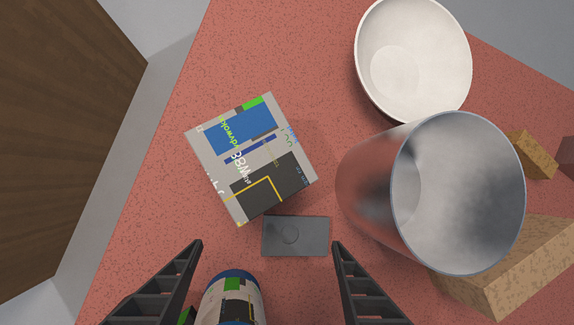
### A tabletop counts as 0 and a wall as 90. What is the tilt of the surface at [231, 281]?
90 degrees

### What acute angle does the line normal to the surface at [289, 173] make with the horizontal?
90 degrees

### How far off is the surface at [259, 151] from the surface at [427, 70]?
0.231 m

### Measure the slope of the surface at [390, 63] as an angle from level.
0 degrees

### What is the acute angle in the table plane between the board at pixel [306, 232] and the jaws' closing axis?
3 degrees

